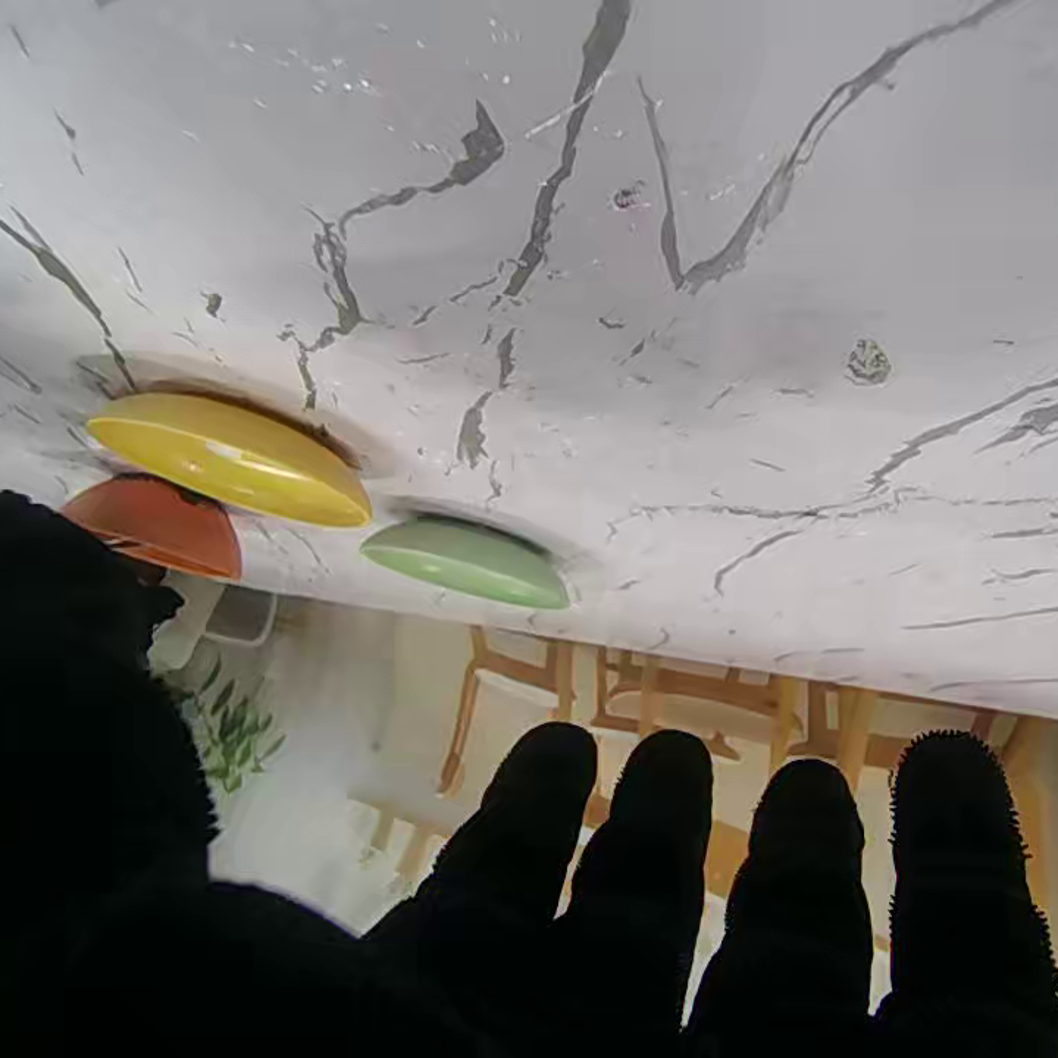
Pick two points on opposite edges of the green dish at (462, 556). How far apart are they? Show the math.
Physical size ≈ 8.4 cm
Edge pixels: (375, 535), (562, 581)
Size in the image = √((562 − 375)² + (581 − 535)²) = 193 px
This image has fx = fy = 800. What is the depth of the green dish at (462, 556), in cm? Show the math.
Distance from the camera = focal length × physical size / size in the image = 800 × 8.4 / 193 = 34.8 cm
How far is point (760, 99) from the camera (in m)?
0.098
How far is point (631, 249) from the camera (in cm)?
13.4
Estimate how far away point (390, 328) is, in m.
0.186
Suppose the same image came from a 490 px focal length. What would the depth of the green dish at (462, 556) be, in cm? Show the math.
Distance from the camera = focal length × physical size / size in the image = 490 × 8.4 / 193 = 21.3 cm
